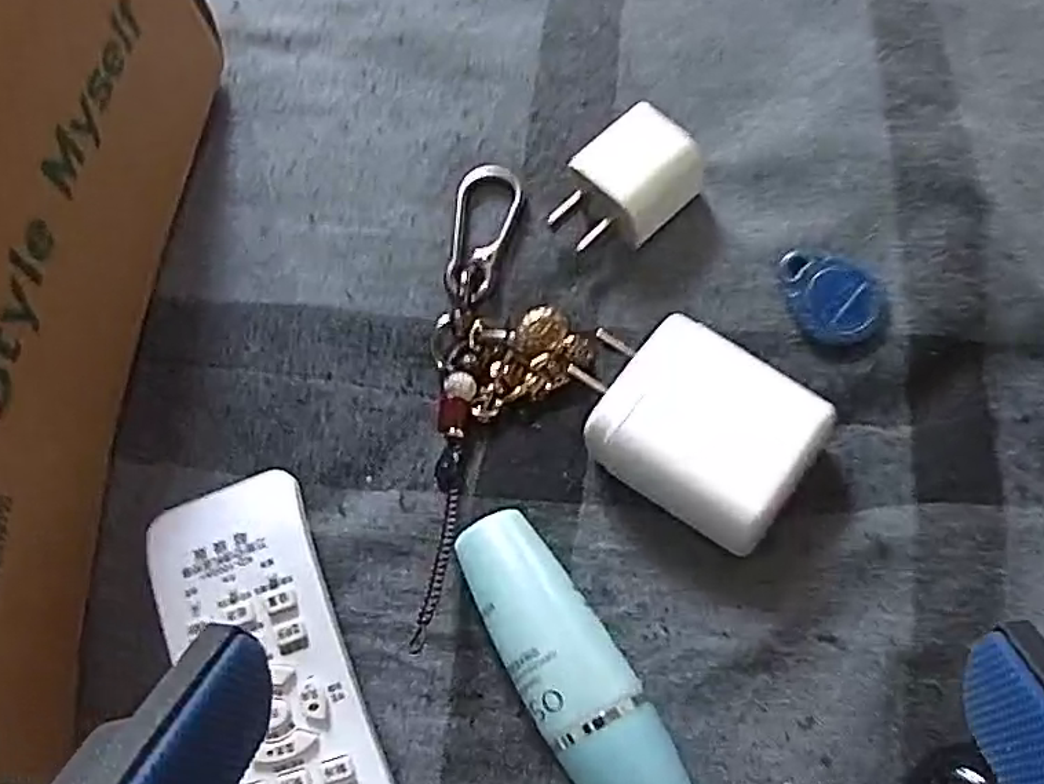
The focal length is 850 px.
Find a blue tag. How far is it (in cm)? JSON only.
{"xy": [836, 295], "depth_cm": 23.5}
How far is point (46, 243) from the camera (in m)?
0.186
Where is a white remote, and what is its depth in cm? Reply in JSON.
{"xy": [294, 736], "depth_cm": 18.1}
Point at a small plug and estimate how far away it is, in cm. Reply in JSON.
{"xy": [634, 167], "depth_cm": 23.5}
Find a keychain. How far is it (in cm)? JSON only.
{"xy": [482, 336], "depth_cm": 23.6}
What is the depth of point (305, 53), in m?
0.278
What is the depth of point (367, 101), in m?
0.269
